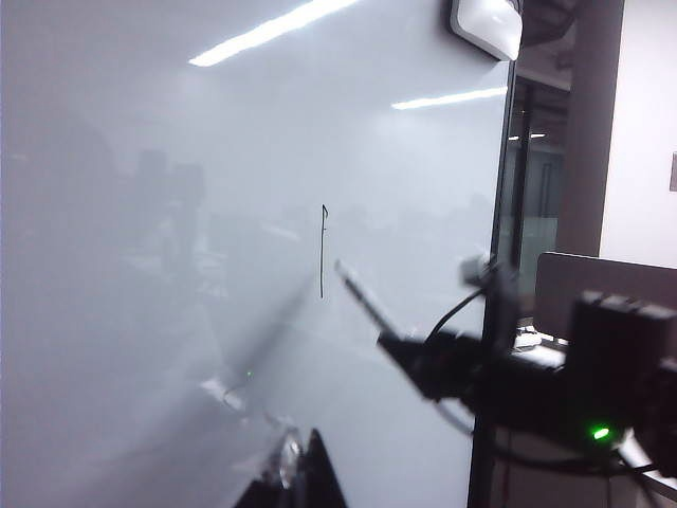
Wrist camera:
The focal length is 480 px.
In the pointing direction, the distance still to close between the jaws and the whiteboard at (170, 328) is 26.7 centimetres.
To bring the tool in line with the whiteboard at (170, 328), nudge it left.
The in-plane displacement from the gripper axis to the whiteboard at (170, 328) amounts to 14.6 centimetres left and 17.7 centimetres down.
